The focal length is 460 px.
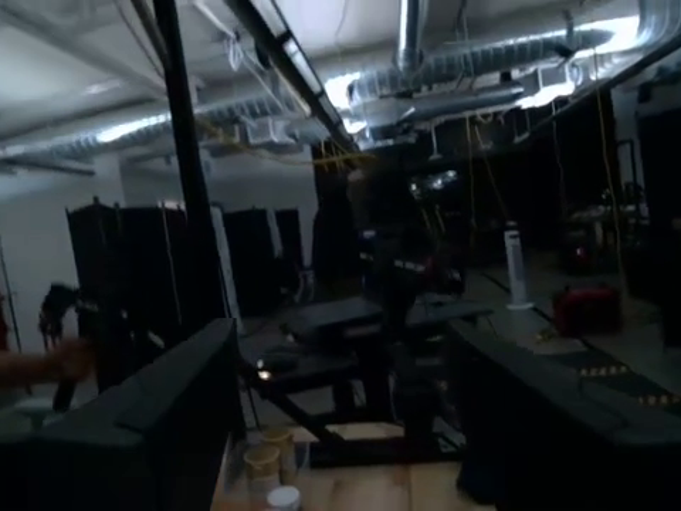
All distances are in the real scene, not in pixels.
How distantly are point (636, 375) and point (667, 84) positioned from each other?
2884 millimetres

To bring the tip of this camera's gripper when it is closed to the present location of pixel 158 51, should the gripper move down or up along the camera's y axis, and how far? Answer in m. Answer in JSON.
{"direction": "up", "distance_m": 0.400}

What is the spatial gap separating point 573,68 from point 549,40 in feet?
2.471

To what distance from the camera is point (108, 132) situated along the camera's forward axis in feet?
14.315

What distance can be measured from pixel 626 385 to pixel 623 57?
329.5 cm

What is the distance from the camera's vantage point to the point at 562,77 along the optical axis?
197.55 inches

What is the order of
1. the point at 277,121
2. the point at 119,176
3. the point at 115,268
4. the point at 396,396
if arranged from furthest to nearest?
the point at 277,121
the point at 119,176
the point at 115,268
the point at 396,396

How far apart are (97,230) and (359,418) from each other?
2637 mm

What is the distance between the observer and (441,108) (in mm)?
5240

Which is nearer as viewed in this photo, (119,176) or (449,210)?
(119,176)

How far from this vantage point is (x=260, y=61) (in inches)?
160.82

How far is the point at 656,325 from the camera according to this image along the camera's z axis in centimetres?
415.9

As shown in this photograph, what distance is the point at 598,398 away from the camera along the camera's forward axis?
0.231 feet

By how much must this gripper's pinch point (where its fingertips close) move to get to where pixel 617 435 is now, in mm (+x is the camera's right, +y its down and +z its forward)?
(33, 4, -50)

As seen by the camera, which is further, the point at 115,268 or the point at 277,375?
the point at 115,268

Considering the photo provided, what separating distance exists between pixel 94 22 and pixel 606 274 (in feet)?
16.516

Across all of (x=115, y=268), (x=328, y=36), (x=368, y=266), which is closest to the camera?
(x=368, y=266)

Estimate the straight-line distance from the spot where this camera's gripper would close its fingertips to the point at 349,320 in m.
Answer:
1.242

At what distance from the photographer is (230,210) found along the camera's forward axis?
5162 millimetres

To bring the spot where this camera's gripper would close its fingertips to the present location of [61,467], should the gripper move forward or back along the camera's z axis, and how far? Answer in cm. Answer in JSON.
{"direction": "back", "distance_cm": 7.0}

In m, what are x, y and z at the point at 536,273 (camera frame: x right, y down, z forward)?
(2.153, 0.195, 5.267)

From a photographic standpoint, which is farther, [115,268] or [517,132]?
[517,132]

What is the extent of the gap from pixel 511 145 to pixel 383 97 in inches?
62.54

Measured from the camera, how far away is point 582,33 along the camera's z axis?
4.383 metres

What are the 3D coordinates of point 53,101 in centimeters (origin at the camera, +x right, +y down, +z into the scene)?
(-269.1, -144.4, 409.7)

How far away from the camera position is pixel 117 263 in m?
3.115

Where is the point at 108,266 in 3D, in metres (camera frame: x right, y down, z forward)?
(-1.591, 0.072, 3.039)
